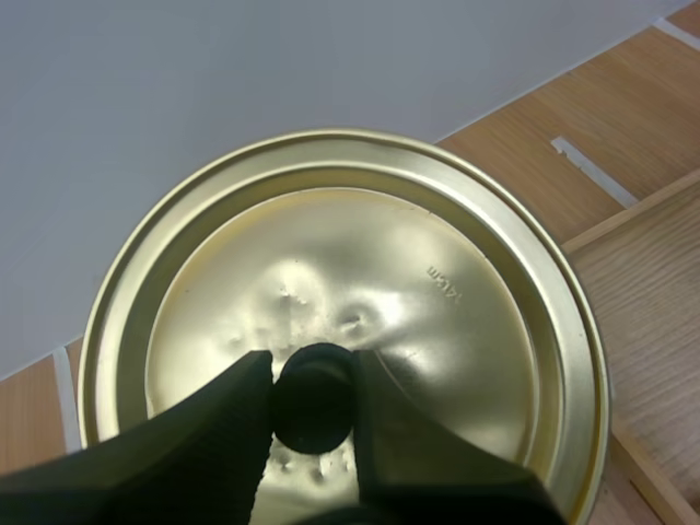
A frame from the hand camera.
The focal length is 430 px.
For this image, is the lid at pixel <439, 284> less than 400 mm away from the camera? True or false? True
closer one? pixel <407, 453> / pixel <258, 177> pixel <407, 453>
From this vantage point, how far off is pixel <531, 175>? I need it in mm. Digits only. 346
is pixel <195, 140> closer than 100 mm to the camera
True or false? False
What is the depth value of pixel <187, 217>? I need it in mm. Digits only. 152
